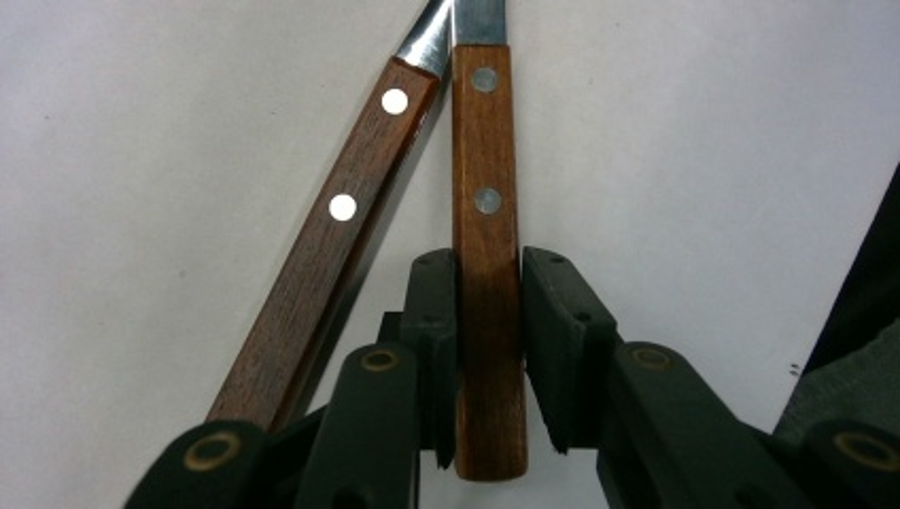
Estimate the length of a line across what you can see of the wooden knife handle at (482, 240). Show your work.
Real span ≈ 1.2 cm
Opposite edges: (453, 240), (516, 240)
Span in pixels = 516 - 453 = 63 px
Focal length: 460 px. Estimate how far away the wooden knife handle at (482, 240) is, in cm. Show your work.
Distance from the camera = focal length · real span / span in pixels = 460 · 1.2 / 63 = 8.8 cm
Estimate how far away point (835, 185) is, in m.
0.116
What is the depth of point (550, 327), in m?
0.076
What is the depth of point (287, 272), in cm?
10.2
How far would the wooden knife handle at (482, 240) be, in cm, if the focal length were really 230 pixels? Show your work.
Distance from the camera = focal length · real span / span in pixels = 230 · 1.2 / 63 = 4.4 cm
